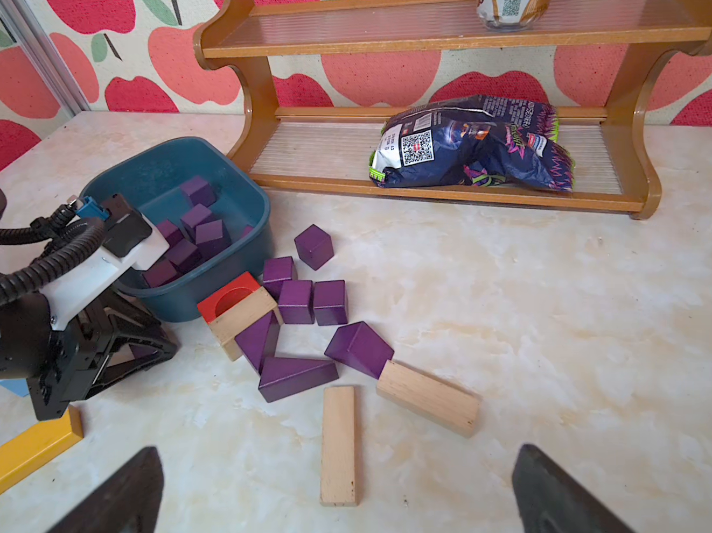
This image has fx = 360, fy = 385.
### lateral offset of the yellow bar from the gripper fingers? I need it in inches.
10.2 inches to the left.

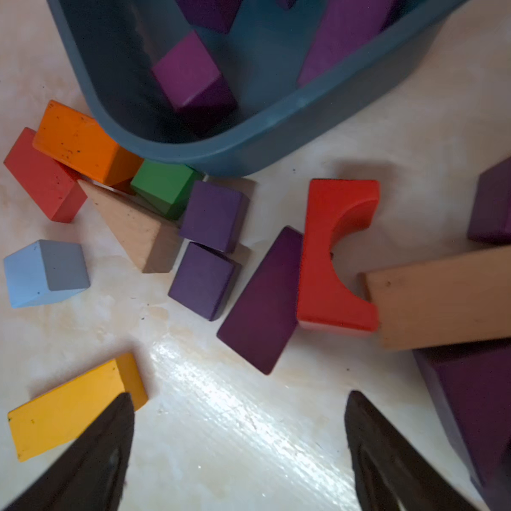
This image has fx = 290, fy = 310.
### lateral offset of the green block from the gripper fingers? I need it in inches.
1.7 inches to the left.

